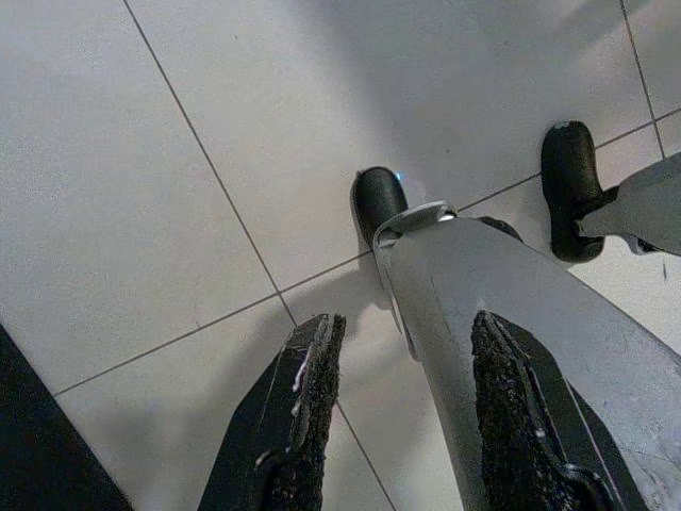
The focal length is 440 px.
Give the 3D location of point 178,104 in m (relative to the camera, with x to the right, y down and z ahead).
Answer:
(-0.214, -0.192, 0.561)

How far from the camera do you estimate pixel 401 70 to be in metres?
0.56

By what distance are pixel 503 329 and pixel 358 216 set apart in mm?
511

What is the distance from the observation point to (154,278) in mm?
608

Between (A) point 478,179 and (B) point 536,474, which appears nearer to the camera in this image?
(B) point 536,474

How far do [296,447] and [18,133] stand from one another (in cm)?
66.7

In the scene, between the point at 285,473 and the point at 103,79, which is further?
the point at 103,79

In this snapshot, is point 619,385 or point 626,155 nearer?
point 619,385

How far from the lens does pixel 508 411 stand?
0.287ft

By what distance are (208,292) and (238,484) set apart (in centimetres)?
56.9

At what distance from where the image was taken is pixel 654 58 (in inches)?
22.94

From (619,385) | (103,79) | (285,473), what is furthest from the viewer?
(103,79)

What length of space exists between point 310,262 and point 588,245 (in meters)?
0.39

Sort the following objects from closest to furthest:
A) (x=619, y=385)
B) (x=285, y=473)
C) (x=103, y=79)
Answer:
(x=285, y=473)
(x=619, y=385)
(x=103, y=79)

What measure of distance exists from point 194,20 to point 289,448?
59.7cm

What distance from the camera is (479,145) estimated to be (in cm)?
59.0

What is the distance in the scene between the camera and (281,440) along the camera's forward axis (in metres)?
0.07

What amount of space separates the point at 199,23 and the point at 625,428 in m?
0.60

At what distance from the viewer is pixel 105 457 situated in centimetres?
64.6

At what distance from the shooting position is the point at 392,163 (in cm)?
59.5

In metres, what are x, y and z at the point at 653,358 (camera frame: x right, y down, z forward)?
(0.086, 0.029, 0.119)

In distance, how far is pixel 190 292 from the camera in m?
0.61

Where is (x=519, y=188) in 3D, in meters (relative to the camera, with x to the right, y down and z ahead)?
(0.249, -0.091, 0.613)
